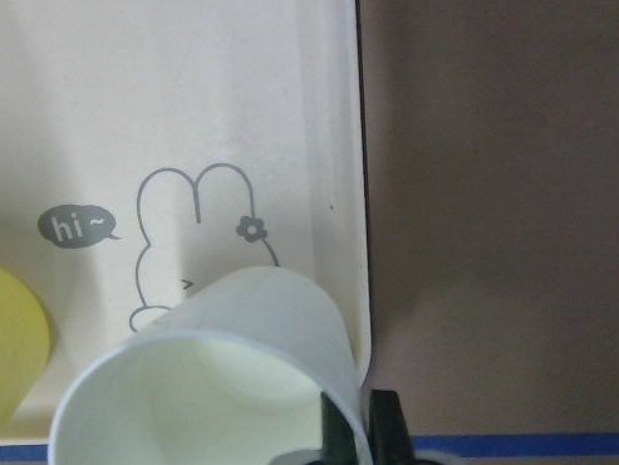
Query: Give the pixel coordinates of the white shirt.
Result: No white shirt in this image.
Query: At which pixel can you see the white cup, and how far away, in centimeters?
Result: (207, 405), 21.6 cm
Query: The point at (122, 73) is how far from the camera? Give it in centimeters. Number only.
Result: 19.7
